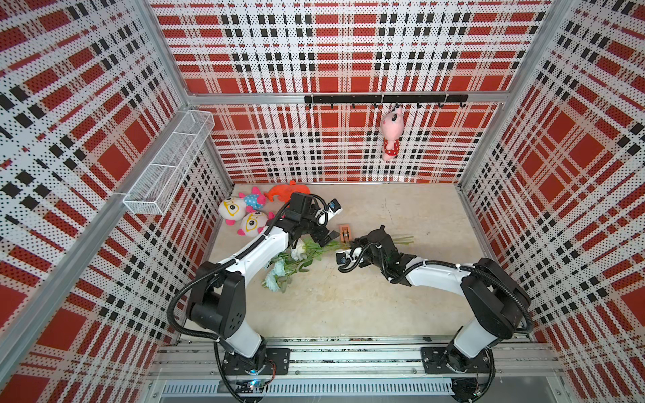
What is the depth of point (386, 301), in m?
0.875
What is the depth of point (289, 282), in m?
0.881
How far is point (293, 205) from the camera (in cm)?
69.1
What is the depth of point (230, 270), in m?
0.474
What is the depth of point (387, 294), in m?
0.894
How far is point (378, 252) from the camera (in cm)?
69.8
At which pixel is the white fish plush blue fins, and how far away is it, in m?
(231, 209), 1.046 m
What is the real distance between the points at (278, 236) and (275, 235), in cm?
0.6
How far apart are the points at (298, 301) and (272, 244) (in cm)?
39.4
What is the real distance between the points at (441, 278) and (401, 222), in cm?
56.0
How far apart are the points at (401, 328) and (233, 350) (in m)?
0.527
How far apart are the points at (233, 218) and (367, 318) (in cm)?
67.4
